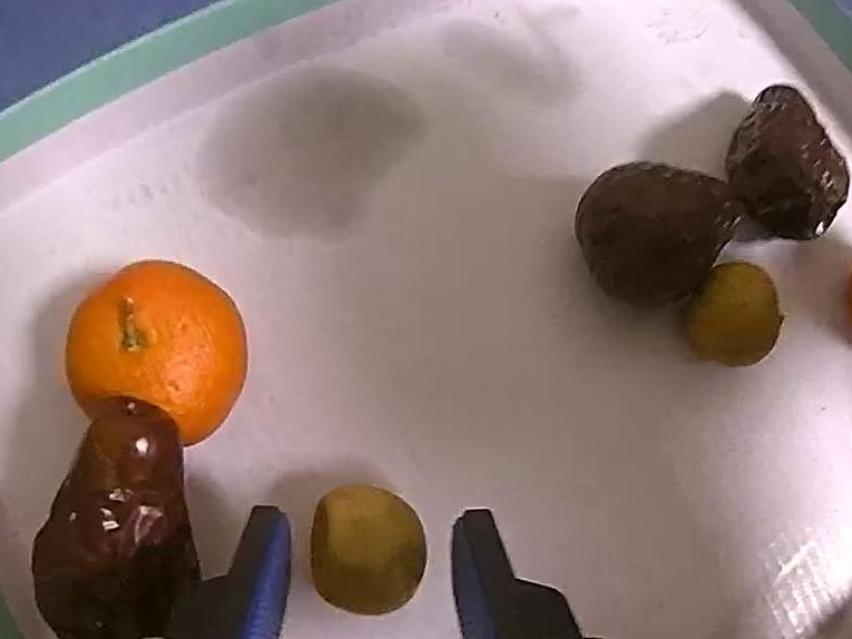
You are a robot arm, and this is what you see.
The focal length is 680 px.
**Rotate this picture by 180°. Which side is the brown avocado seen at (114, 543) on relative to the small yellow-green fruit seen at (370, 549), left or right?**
Right

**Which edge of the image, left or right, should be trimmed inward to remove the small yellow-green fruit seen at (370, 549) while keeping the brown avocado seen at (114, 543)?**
Right

